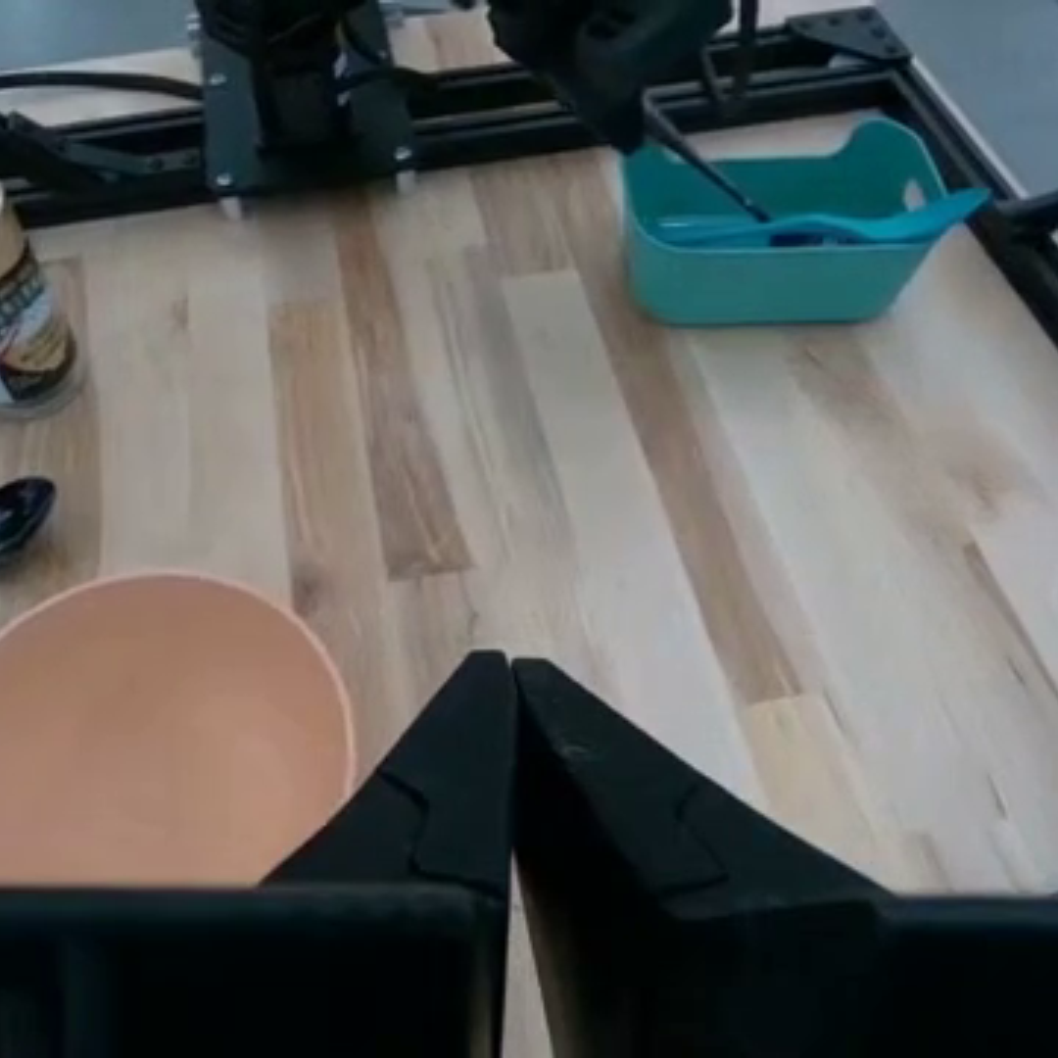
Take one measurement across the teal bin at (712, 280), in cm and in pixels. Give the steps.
Actual span ≈ 16.3 cm
Opposite edges: (626, 250), (979, 205)
Span in pixels = √((979 - 626)² + (250 - 205)²) = 356 px
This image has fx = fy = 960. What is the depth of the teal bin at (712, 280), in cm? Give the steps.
Distance = focal length · actual span / span in pixels = 960 · 16.3 / 356 = 44.0 cm
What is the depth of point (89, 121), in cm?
60.9
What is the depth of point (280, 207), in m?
0.580
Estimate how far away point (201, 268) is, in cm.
55.3
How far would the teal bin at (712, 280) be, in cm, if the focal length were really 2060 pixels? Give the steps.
Distance = focal length · actual span / span in pixels = 2060 · 16.3 / 356 = 94.3 cm
